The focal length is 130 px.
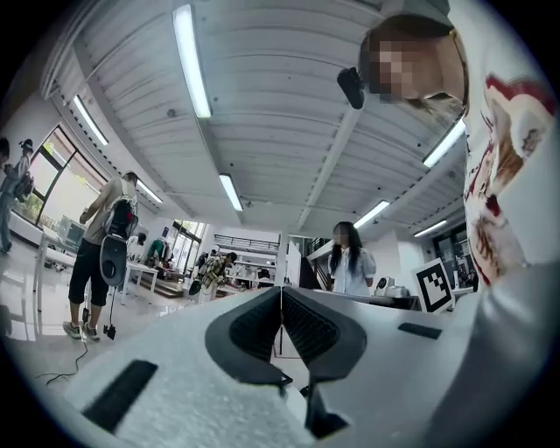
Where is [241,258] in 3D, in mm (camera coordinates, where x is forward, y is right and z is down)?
(3906, -1203, 1112)

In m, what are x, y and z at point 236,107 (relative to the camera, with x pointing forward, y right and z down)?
(1.355, -0.568, -1.519)

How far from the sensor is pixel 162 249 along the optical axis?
4357mm

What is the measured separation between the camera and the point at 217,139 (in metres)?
1.817

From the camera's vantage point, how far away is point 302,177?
2469 millimetres

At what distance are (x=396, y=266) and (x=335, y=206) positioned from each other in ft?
10.368

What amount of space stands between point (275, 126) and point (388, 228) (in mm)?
4805

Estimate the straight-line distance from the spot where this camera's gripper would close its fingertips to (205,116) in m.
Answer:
1.835

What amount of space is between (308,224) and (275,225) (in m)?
1.157

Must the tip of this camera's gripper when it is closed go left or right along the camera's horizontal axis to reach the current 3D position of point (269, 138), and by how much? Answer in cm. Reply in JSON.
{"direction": "left", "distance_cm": 16.0}

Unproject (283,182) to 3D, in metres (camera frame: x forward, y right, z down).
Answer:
(2.665, 0.081, -0.837)

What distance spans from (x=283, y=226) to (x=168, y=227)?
4.951 meters

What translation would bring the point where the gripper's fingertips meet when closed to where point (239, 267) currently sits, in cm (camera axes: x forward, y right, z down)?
(364.2, -123.0, 129.1)

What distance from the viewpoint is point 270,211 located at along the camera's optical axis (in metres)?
3.808

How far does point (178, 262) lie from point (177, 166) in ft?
14.687

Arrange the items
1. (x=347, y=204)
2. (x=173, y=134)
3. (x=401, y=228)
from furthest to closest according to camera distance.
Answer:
(x=401, y=228), (x=347, y=204), (x=173, y=134)

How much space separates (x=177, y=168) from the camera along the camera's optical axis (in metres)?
2.398

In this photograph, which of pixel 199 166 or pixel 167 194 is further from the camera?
pixel 167 194

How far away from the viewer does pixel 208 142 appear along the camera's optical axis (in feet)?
5.584

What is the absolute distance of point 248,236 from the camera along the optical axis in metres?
5.382

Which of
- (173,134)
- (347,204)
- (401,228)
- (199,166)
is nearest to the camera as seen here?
(173,134)

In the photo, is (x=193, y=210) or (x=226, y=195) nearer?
(x=226, y=195)

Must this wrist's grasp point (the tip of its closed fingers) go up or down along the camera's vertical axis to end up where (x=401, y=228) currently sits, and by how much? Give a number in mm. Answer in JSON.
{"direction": "down", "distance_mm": 168}

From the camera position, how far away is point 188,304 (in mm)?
2844

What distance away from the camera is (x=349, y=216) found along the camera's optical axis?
141.70 inches

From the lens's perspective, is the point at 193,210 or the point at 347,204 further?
the point at 193,210

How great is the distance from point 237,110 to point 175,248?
5.828 metres
